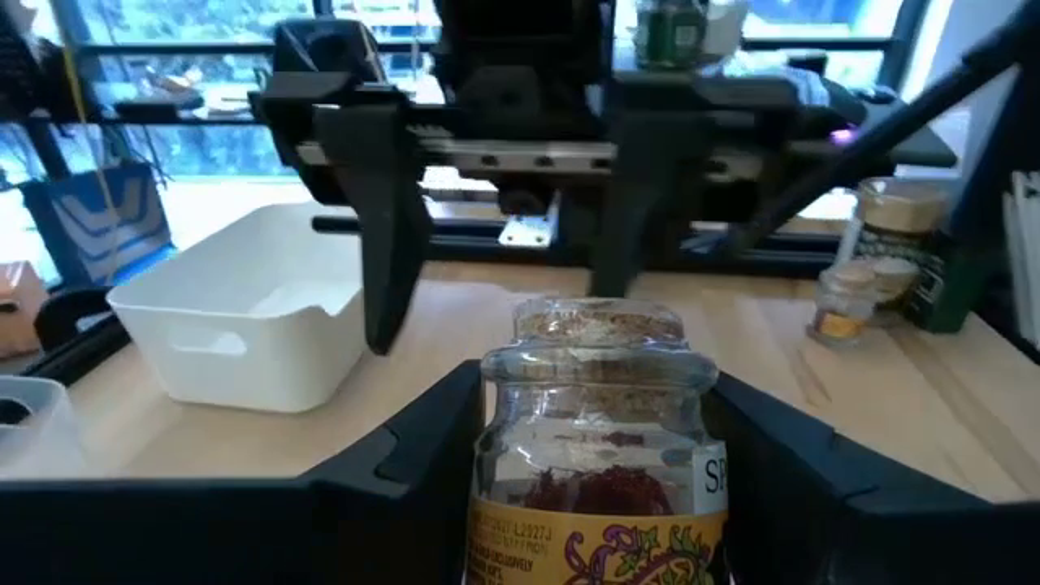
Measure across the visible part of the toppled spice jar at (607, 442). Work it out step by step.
True size ≈ 3.6 cm
Edge pixels: (478, 442), (720, 442)
Size in the image = 720 − 478 = 242 px
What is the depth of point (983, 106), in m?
0.445
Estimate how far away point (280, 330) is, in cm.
31.1
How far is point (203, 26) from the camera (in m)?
2.792
